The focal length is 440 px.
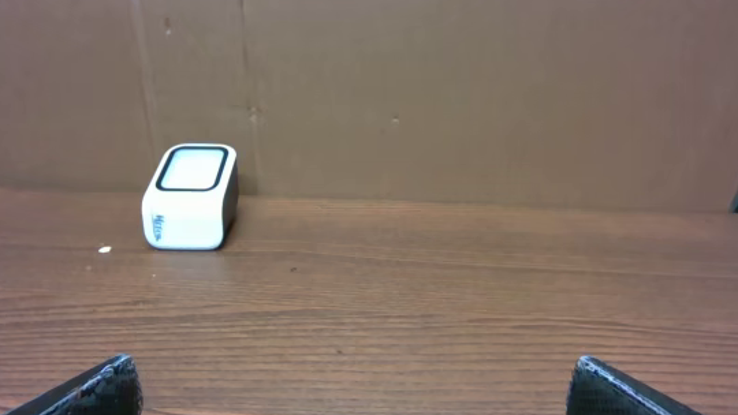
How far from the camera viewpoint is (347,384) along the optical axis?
32.5cm

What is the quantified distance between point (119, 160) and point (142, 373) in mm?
413

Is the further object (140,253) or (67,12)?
(67,12)

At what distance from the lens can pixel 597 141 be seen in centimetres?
60.4

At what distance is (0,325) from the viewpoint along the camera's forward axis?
367 mm

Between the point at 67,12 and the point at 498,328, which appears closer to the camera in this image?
the point at 498,328

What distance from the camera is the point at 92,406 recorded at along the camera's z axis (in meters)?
0.076

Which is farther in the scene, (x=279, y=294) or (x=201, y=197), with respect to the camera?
(x=201, y=197)

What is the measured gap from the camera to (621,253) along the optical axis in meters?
0.522

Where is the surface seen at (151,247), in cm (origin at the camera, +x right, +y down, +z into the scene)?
(-25.1, 4.6, 49.8)

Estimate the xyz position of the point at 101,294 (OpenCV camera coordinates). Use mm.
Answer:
(-258, 84, 414)

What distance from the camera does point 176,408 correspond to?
297 mm

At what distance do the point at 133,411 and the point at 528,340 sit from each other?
0.349m

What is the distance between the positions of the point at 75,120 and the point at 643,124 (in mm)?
775

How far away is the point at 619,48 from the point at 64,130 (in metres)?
0.751

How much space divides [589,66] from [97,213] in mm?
662

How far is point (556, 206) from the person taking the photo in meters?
0.643

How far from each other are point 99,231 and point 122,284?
14.1cm

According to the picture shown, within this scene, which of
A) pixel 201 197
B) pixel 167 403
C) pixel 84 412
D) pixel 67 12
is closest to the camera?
pixel 84 412

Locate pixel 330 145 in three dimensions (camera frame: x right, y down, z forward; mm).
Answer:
(-54, -86, 616)

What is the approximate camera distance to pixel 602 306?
425 mm

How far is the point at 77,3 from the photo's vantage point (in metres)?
0.549

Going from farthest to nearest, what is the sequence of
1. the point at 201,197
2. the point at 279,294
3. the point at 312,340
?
the point at 201,197
the point at 279,294
the point at 312,340
